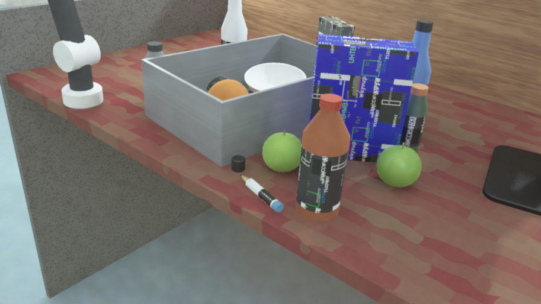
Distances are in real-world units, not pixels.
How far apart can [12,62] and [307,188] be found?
0.852 m

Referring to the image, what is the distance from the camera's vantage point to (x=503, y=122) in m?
1.085

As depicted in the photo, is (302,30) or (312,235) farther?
(302,30)

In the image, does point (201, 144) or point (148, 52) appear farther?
point (148, 52)

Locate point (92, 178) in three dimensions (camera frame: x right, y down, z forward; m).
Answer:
(-0.535, 0.081, 1.461)

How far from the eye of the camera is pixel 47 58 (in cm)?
122.1

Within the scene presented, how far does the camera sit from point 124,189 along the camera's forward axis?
157.4cm

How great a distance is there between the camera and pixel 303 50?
1135 millimetres

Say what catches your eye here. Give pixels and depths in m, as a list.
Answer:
- bottle (323,161): 0.673 m
- marker (262,193): 0.752 m
- box (366,88): 0.822 m

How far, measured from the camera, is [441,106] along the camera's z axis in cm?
114.8

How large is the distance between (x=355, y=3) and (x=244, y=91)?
2.009 ft

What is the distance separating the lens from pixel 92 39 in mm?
994

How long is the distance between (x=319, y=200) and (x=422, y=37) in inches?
15.73

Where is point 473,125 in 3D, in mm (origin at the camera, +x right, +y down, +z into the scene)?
(444, -59, 1063)

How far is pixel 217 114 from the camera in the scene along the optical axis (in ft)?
2.638

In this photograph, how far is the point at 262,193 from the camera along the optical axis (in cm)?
75.2

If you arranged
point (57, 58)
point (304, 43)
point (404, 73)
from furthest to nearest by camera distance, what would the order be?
1. point (304, 43)
2. point (57, 58)
3. point (404, 73)

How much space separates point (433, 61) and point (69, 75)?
880mm
